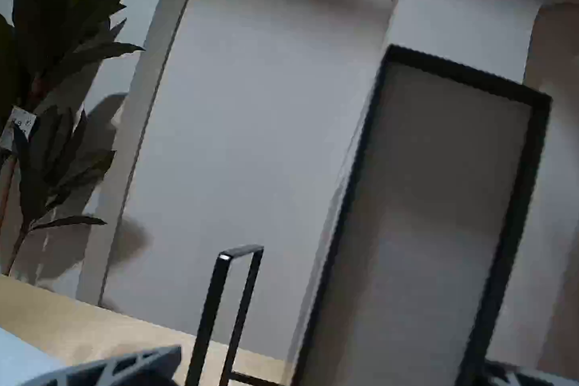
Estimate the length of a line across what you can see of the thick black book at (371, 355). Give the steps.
True size: about 4.5 cm
Endpoints: (299, 334), (471, 384)
Size in the image = sqrt((471 - 299)^2 + (384 - 334)^2) = 179 px
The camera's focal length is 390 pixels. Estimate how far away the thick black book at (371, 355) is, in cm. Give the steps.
Distance from the camera = focal length * true size / size in the image = 390 * 4.5 / 179 = 9.8 cm
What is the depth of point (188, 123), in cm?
145.0
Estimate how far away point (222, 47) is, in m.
1.44
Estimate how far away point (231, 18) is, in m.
1.44
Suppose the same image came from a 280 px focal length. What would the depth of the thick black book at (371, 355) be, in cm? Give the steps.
Distance from the camera = focal length * true size / size in the image = 280 * 4.5 / 179 = 7.0 cm
